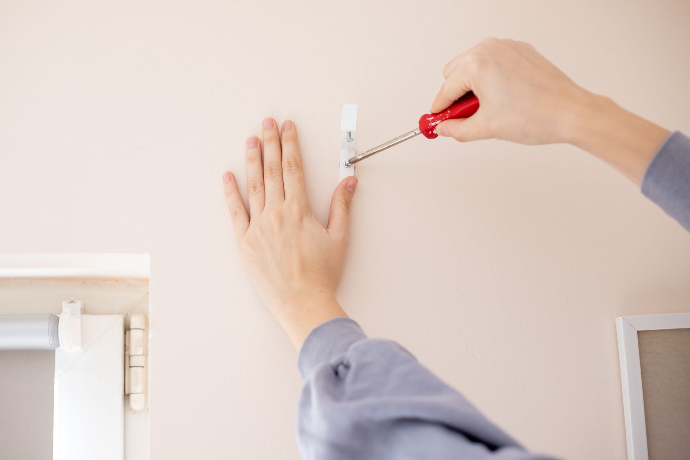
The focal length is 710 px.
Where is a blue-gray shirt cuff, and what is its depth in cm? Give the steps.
Location: (328, 343)
Endpoints: (297, 367), (356, 323)
Apparent size = √((356 − 297)² + (367 − 323)²) = 74 px
True size ≈ 6.8 cm
Distance from the camera = focal length × true size / apparent size = 710 × 6.8 / 74 = 65.2 cm
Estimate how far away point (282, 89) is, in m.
0.828
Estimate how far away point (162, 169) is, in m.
0.813
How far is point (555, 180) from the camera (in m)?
0.866
